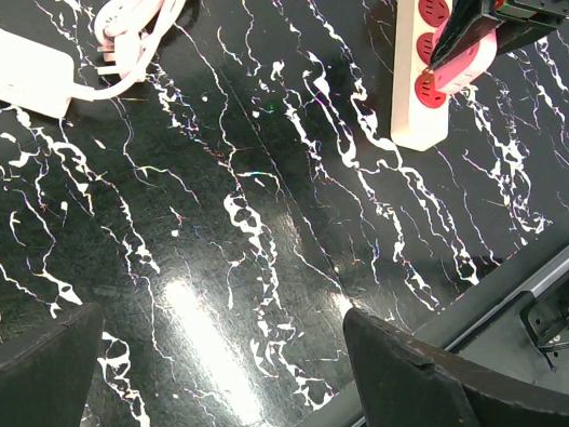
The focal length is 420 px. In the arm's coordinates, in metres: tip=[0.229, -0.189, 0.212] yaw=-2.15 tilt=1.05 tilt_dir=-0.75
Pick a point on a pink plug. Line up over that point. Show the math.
Pink plug: pixel (469, 65)
Where the gripper would land: (157, 325)
Offset right in the picture: about 0.238 m
Offset up in the picture: about 0.215 m
Picture right, in the arm's axes = (cos(yaw), sin(yaw)) = (cos(-2.15), sin(-2.15)) = (-0.547, -0.837)
Picture up, in the arm's axes = (-sin(yaw), cos(yaw)) = (0.837, -0.547)
Move = offset right * picture right + offset up * picture up = 0.238 * (-0.547, -0.837) + 0.215 * (0.837, -0.547) = (0.050, -0.317) m
Target = tip + move = (0.229, -0.189) + (0.050, -0.317) = (0.279, -0.506) m
Length of the move = sqrt(0.050^2 + (-0.317)^2) = 0.321 m
Already lined up (within 0.02 m)? 0.321 >= 0.02, so no
